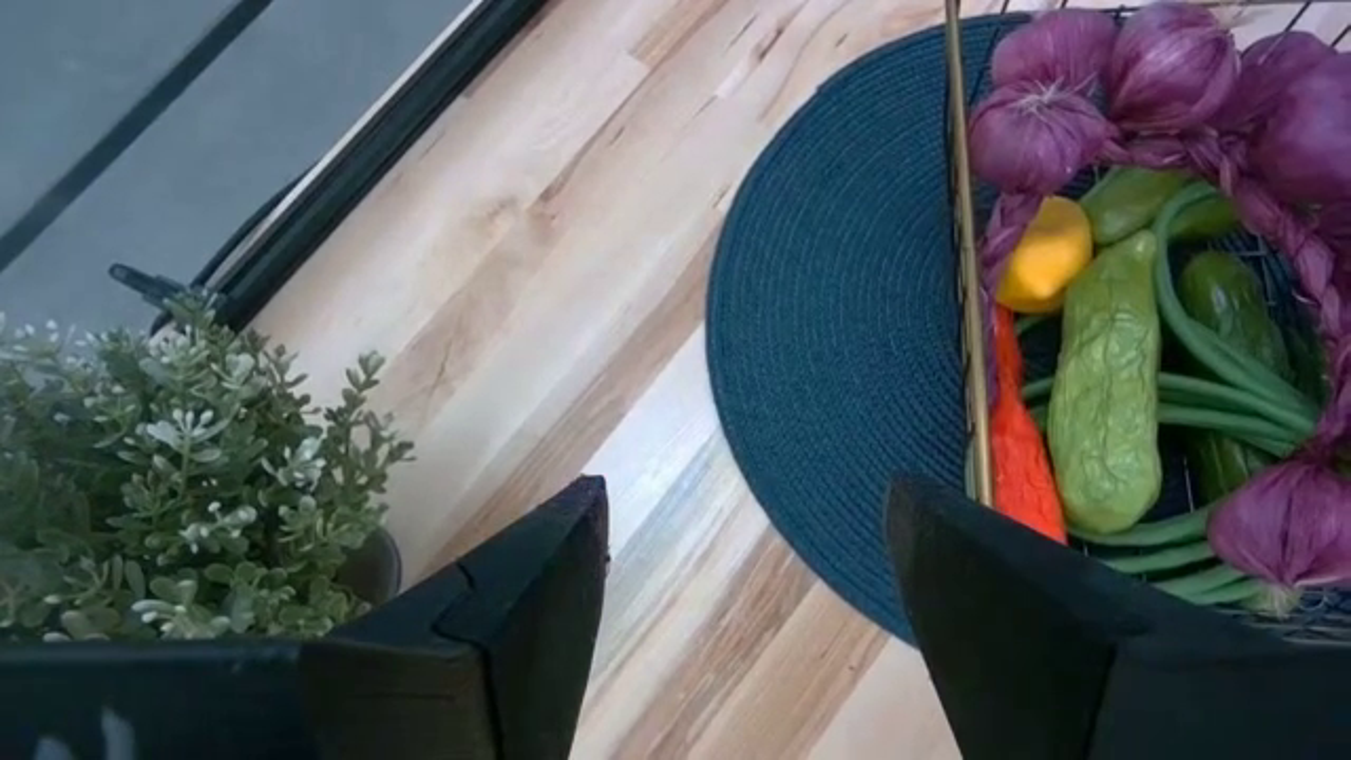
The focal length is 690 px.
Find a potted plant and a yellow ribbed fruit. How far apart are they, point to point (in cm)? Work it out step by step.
Potted plant: pixel (191, 486), depth ≈ 20.8 cm
Yellow ribbed fruit: pixel (1052, 252), depth ≈ 31.4 cm
Difference across the image ≈ 33.5 cm
Depth difference = 31.4 - 20.8 = 10.6 cm
Straight-line distance = √(difference across the image² + depth difference²) = √(33.5² + 10.6²) = 35.1 cm
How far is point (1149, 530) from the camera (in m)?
0.295
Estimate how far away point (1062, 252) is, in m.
0.313
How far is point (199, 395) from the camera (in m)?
0.210
